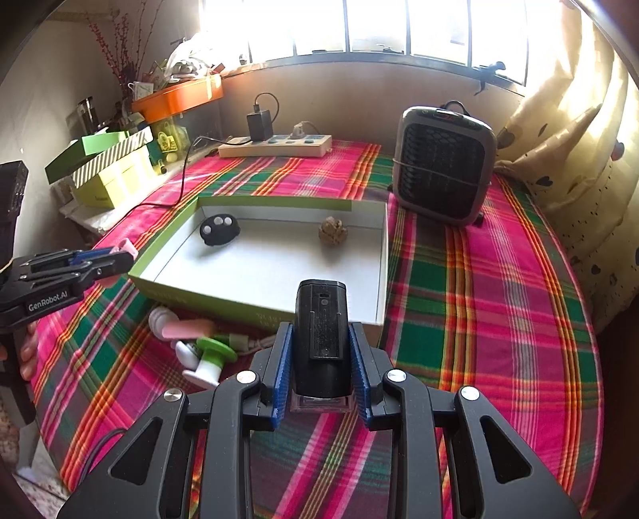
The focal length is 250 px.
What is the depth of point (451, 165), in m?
0.22
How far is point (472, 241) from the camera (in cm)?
24.9
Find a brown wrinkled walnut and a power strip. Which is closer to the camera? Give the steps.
Brown wrinkled walnut: pixel (334, 233), depth ≈ 23.5 cm
Power strip: pixel (280, 145), depth ≈ 44.2 cm
Comparison: 23.5 < 44.2
Closer: brown wrinkled walnut
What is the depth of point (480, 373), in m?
0.15
